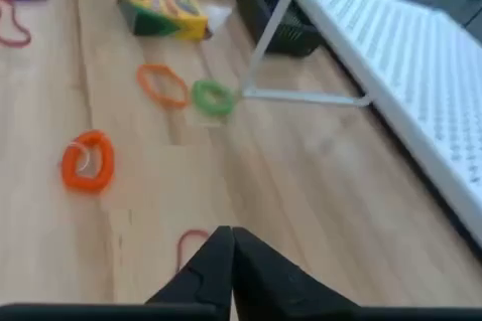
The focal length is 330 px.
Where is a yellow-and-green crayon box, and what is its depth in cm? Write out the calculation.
Pixel: (159, 18)
Edge pixels: (126, 20), (207, 20)
Size in pixels = 207 - 126 = 81 px
Physical size ≈ 10.0 cm
Depth = focal length · physical size / size in pixels = 330 · 10.0 / 81 = 40.7 cm
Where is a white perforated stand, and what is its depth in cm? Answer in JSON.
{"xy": [451, 99], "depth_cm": 23.7}
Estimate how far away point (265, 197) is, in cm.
31.1
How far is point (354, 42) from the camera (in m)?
0.241
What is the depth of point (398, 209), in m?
0.363
